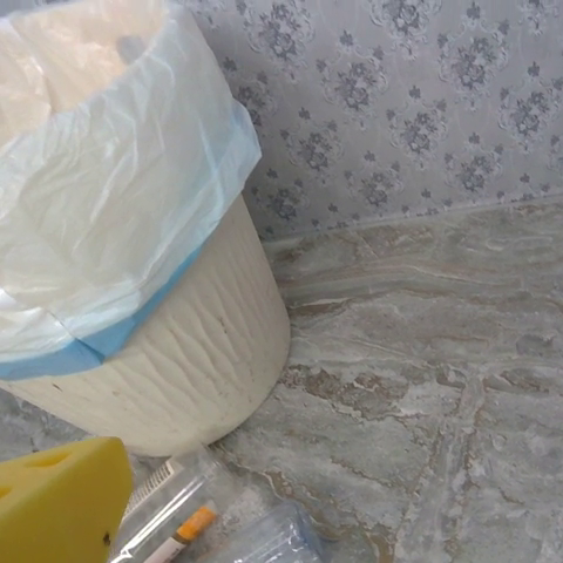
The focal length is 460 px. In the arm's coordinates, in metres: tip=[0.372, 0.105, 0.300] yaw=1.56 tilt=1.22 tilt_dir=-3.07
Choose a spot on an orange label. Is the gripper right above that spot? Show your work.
Orange label: pixel (202, 516)
Going straight down, the gripper lands: below the image
Error right in the image ~ -0.168 m
Error up in the image ~ 0.071 m
Image right, in the arm's axes = (cos(yaw), sin(yaw)) = (cos(1.56), sin(1.56)) = (0.011, 1.000)
Image up, in the arm's axes = (-sin(yaw), cos(yaw)) = (-1.000, 0.011)
Move = error right * image right + error up * image up = -0.168 * (0.011, 1.000) + 0.071 * (-1.000, 0.011) = (-0.073, -0.167) m
New position = tip + move = (0.372, 0.105) + (-0.073, -0.167) = (0.299, -0.062) m
Length of the move = sqrt((-0.073)**2 + (-0.167)**2) = 0.182 m
Lined up (within 0.02 m)? 0.182 >= 0.02, so no
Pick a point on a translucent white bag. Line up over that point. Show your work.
Translucent white bag: pixel (116, 151)
Going straight down, the gripper lands: below the image
Error right in the image ~ -0.109 m
Error up in the image ~ 0.151 m
Image right, in the arm's axes = (cos(yaw), sin(yaw)) = (cos(1.56), sin(1.56)) = (0.011, 1.000)
Image up, in the arm's axes = (-sin(yaw), cos(yaw)) = (-1.000, 0.011)
Move = error right * image right + error up * image up = -0.109 * (0.011, 1.000) + 0.151 * (-1.000, 0.011) = (-0.152, -0.107) m
New position = tip + move = (0.372, 0.105) + (-0.152, -0.107) = (0.220, -0.002) m
Length of the move = sqrt((-0.152)**2 + (-0.107)**2) = 0.186 m
Already lined up (within 0.02 m)? 0.186 >= 0.02, so no
